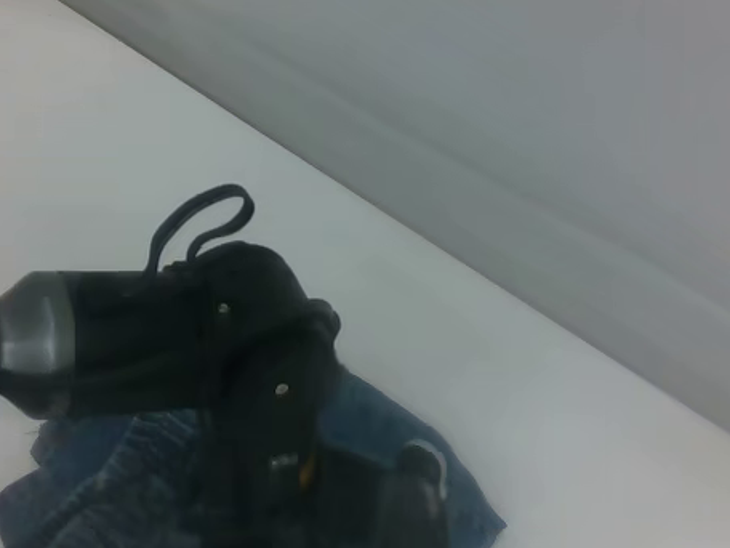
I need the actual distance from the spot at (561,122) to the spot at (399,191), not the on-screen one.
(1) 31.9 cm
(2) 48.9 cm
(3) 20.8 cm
3
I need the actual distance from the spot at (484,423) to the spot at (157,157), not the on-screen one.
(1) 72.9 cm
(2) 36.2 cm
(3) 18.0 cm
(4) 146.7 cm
2
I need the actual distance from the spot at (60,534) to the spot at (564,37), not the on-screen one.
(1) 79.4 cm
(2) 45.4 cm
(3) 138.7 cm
2
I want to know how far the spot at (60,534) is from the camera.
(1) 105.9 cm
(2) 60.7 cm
2
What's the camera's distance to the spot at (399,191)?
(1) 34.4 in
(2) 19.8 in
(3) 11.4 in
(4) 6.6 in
1
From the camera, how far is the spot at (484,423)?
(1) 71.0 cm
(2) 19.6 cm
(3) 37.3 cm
1
